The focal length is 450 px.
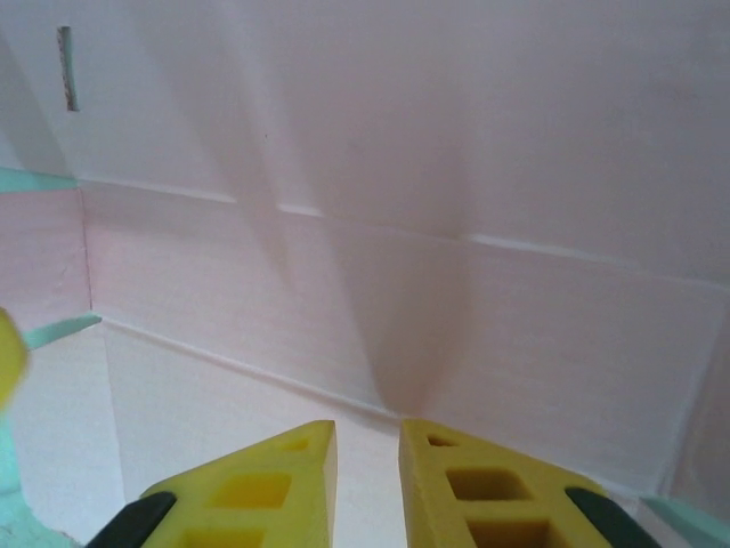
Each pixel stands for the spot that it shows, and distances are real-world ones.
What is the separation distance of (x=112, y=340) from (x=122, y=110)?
0.07 meters

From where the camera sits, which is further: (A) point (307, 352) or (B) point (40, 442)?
(B) point (40, 442)

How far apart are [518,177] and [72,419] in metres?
0.16

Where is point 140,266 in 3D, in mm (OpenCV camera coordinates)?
(-60, -2, 123)

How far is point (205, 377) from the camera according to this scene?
0.12 meters

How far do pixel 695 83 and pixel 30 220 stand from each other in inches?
5.65

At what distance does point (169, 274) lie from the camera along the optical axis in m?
0.12

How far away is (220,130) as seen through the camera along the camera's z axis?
10.0 centimetres

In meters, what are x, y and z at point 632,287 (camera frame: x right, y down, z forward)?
(0.045, 0.002, 0.073)

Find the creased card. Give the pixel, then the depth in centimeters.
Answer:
(456, 171), 8.1 centimeters

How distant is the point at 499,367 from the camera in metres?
0.09

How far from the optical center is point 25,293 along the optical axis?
4.62 inches

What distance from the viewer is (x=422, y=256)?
0.287 ft

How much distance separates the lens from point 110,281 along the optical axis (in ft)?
0.43

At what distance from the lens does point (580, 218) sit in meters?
0.07

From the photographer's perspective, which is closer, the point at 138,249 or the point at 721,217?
the point at 721,217

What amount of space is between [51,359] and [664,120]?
174 millimetres

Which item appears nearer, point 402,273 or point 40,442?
point 402,273
